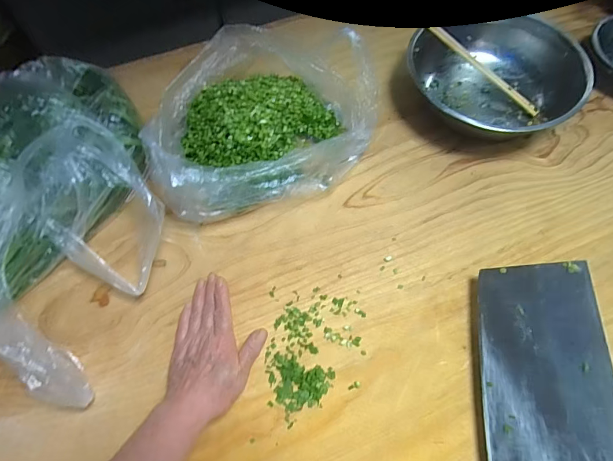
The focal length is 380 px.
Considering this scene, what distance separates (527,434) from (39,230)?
54.9 cm

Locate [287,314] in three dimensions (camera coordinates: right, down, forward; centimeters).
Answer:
(-2.2, 9.7, 44.0)

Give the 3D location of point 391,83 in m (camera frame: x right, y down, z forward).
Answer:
(0.137, -0.235, 0.606)

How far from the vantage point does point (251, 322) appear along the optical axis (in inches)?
17.17

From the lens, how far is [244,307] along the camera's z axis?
44.5cm

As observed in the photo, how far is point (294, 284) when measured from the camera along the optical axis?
458 mm

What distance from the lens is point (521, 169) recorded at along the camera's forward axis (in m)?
0.523

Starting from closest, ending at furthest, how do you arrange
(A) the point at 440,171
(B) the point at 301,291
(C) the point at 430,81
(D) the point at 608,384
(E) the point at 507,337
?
(D) the point at 608,384, (E) the point at 507,337, (B) the point at 301,291, (A) the point at 440,171, (C) the point at 430,81

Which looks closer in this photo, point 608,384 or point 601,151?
point 608,384

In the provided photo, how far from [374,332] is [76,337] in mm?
343

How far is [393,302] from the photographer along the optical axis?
1.454ft

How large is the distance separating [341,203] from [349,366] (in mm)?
207

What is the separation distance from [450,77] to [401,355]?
1.459ft

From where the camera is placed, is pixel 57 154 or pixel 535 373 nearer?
pixel 535 373

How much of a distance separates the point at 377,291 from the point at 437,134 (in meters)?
0.262

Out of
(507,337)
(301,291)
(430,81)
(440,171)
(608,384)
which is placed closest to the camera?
(608,384)

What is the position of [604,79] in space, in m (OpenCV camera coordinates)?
(0.457, -0.231, 0.581)

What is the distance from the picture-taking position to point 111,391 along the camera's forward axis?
0.411 meters

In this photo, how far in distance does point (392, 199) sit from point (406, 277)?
112 mm

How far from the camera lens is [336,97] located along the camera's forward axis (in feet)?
1.845

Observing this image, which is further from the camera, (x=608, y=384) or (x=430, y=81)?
(x=430, y=81)

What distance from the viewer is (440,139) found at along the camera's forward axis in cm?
55.2

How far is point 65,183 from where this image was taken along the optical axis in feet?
1.410
